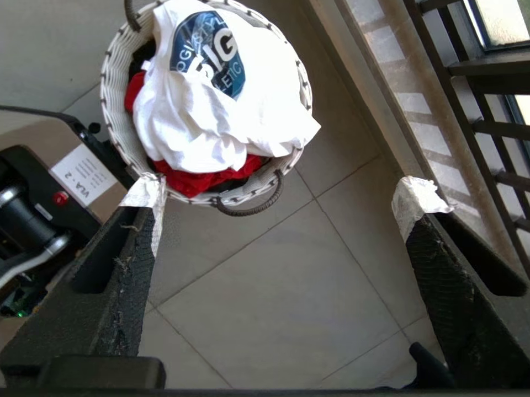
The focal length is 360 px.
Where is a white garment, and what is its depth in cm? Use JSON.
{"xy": [220, 109], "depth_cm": 55.2}
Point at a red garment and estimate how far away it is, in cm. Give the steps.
Pixel: (137, 80)
Edges: (125, 109), (141, 71)
Span in pixels = √((141 - 125)² + (109 - 71)²) = 41 px
Real span ≈ 8.2 cm
Distance = focal length × real span / span in pixels = 360 × 8.2 / 41 = 72.0 cm
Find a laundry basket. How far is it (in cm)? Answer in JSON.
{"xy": [134, 35], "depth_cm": 63.8}
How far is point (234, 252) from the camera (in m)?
1.179
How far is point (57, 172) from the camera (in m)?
0.759
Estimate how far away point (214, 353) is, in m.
1.318
